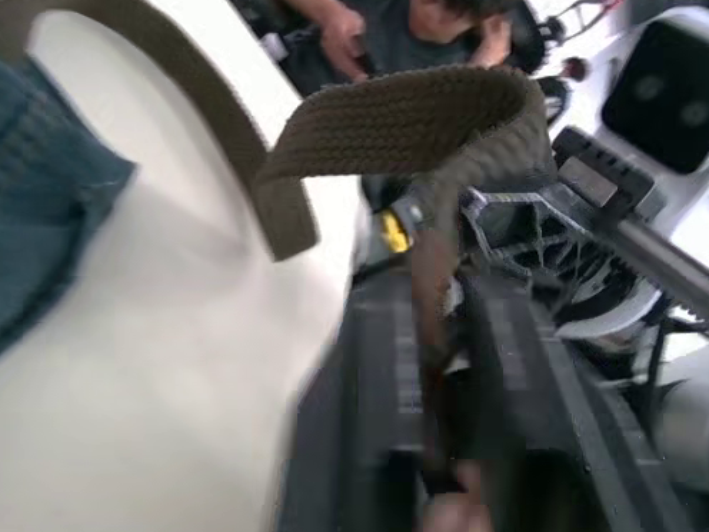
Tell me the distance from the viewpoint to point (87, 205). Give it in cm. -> 23.5 centimeters.
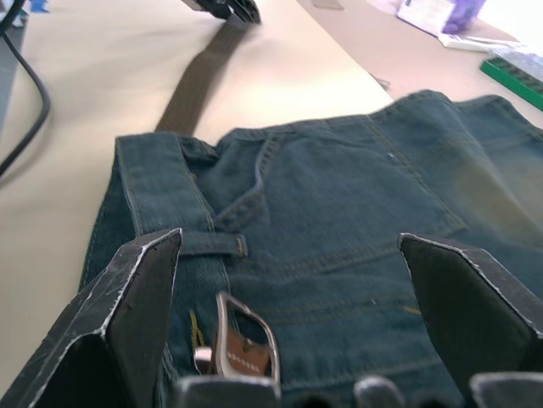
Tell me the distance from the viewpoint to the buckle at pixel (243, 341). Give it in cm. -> 13.8 centimeters.
